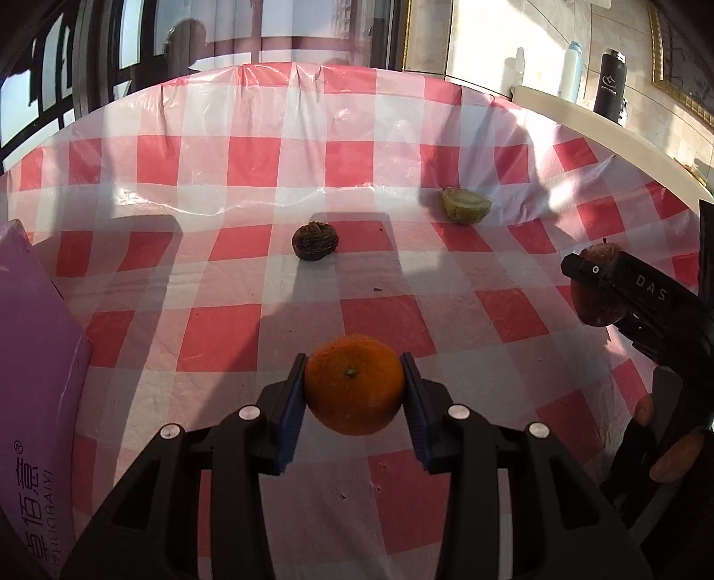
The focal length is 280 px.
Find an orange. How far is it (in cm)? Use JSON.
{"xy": [355, 385], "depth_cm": 9.0}
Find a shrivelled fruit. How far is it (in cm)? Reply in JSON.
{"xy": [315, 241], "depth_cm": 22.3}
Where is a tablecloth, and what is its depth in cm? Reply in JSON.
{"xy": [223, 321], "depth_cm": 17.7}
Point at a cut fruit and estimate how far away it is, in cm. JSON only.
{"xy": [467, 205], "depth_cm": 27.4}
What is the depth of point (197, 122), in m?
0.206
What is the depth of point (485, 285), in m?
0.227
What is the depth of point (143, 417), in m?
0.117
